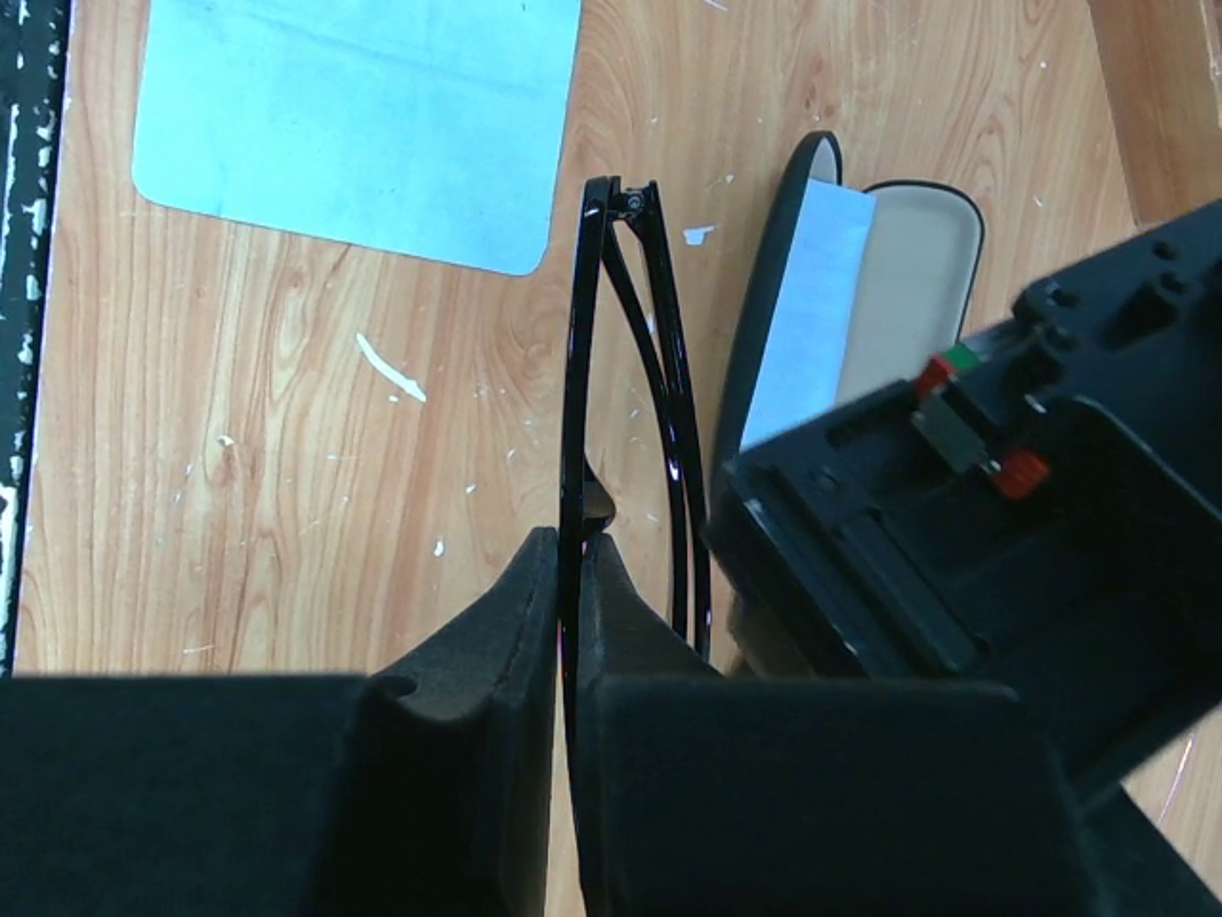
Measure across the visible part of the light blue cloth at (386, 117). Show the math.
Real span ≈ 14.2 cm
Edge pixels: (141, 86), (560, 139)
Apparent span = √((560 − 141)² + (139 − 86)²) = 422 px
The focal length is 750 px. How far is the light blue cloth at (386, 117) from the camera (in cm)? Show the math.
Depth = focal length × real span / apparent span = 750 × 14.2 / 422 = 25.2 cm
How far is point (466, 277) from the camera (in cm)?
28.3
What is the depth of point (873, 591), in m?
0.084
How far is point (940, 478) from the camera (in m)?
0.093
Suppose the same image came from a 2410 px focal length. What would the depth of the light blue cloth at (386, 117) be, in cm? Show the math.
Depth = focal length × real span / apparent span = 2410 × 14.2 / 422 = 81.1 cm
